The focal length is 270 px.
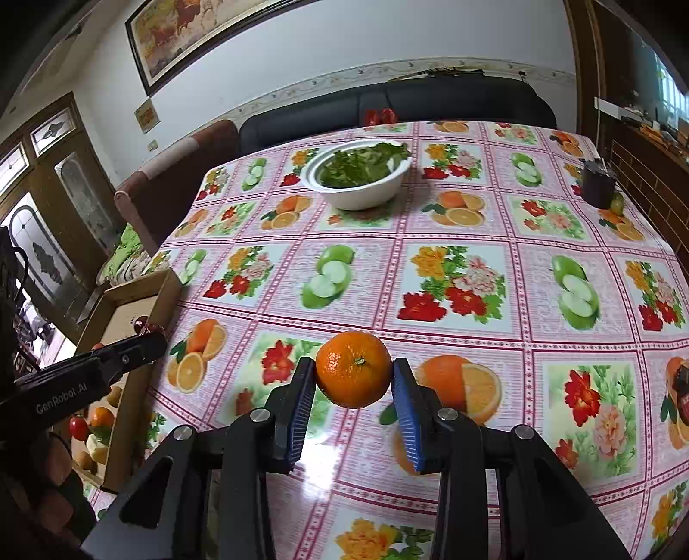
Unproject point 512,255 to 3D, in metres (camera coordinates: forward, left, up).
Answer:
(0.224, -0.157, 0.040)

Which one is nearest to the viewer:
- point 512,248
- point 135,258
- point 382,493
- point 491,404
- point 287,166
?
point 382,493

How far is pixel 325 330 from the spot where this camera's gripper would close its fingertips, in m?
0.098

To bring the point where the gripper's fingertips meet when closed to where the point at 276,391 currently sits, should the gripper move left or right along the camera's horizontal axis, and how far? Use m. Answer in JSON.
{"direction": "left", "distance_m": 0.030}

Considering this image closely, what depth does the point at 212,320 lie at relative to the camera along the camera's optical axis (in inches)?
10.51

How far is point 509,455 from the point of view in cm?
6.0

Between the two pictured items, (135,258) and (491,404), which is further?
(135,258)

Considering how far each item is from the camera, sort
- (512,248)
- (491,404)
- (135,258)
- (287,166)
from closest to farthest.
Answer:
1. (491,404)
2. (512,248)
3. (287,166)
4. (135,258)

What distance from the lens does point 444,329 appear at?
198 mm

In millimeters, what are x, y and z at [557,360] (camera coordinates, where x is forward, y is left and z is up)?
(150, -154, -48)

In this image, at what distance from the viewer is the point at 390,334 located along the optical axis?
8.15 inches

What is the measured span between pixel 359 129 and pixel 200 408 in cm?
50.3

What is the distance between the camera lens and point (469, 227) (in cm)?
26.4

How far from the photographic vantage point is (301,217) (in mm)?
356

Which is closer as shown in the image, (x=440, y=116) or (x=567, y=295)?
(x=567, y=295)

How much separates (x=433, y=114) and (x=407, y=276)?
1.224 meters

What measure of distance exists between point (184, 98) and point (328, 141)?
6.494 ft

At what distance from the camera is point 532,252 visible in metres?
0.219

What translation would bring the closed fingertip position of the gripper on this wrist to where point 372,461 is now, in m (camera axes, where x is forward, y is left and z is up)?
(0.016, -0.012, -0.069)

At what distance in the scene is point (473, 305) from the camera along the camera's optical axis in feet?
0.670

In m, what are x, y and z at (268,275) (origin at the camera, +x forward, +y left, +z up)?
(0.291, 0.095, 0.024)

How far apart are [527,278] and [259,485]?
24.7 cm

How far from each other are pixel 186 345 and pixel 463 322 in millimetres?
281

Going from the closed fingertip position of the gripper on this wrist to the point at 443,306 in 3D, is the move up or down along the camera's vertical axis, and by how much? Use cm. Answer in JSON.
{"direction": "up", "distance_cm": 2.9}

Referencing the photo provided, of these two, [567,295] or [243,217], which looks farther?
[243,217]

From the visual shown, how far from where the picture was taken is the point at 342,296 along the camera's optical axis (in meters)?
0.244

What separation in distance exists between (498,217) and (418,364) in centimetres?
20.4
